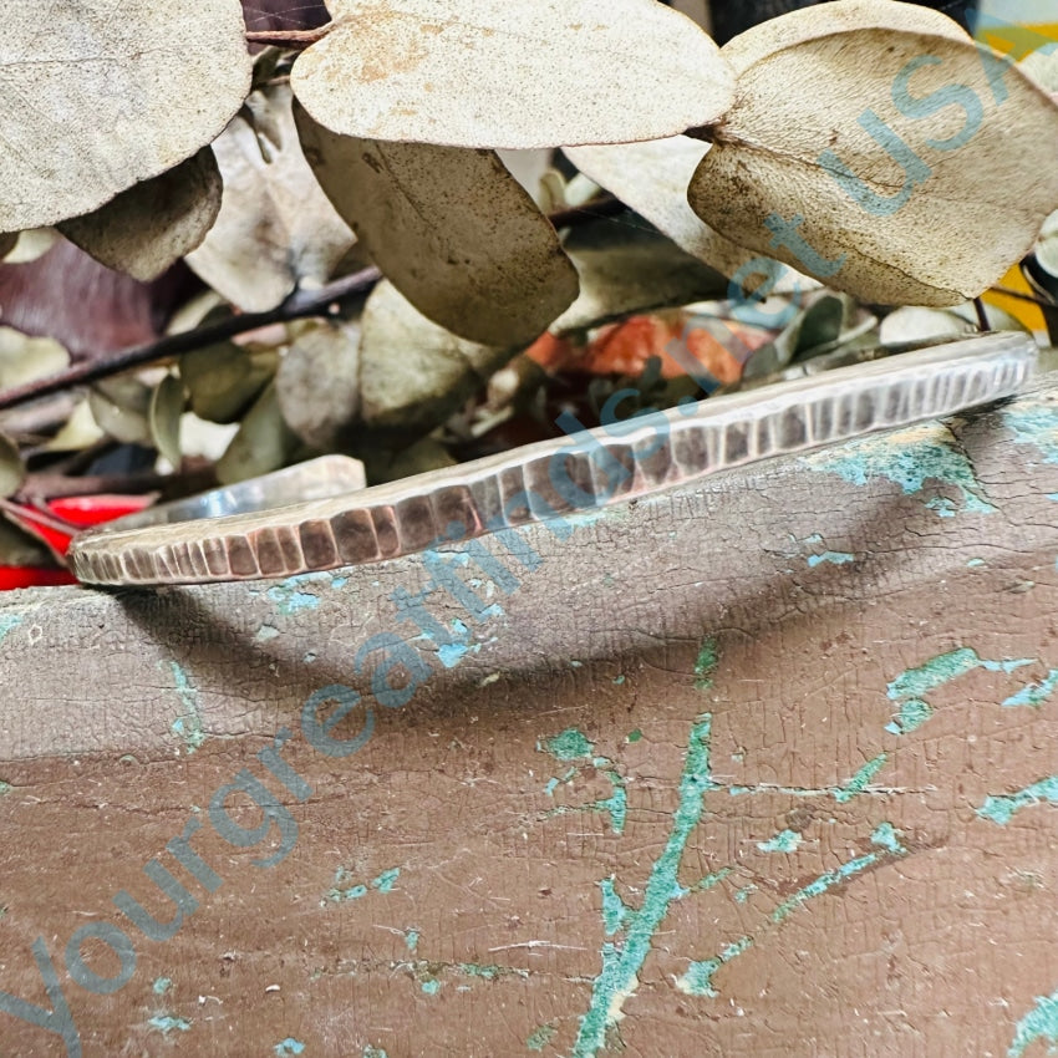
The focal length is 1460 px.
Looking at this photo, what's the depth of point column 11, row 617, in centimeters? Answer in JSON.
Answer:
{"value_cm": 10.7}
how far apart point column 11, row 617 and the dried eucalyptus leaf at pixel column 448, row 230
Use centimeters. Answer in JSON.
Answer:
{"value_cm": 4.3}
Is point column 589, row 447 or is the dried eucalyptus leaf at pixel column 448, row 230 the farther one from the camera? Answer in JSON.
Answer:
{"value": "dried eucalyptus leaf at pixel column 448, row 230"}
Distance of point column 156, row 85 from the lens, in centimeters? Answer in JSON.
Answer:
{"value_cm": 9.5}
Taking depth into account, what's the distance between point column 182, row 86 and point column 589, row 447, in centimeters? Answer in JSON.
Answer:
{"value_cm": 3.6}
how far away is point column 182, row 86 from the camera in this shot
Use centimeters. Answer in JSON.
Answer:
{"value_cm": 9.5}
